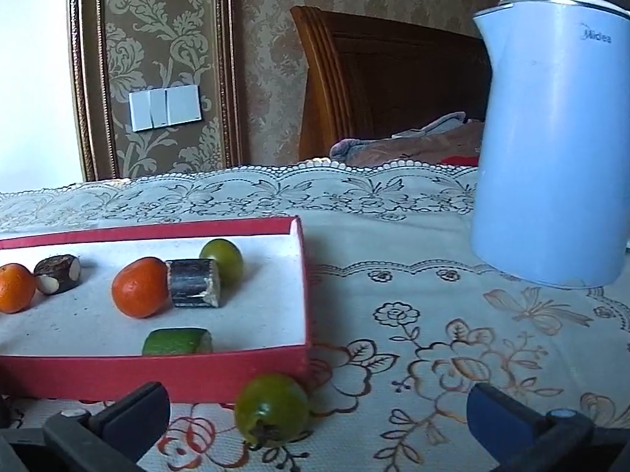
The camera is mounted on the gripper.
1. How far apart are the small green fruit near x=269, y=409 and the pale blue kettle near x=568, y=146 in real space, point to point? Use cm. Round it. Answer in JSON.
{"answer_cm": 28}
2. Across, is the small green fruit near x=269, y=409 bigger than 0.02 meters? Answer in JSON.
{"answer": true}
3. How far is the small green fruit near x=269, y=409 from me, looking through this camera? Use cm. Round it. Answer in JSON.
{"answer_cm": 18}
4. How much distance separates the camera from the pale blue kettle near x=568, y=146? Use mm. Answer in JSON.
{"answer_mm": 290}
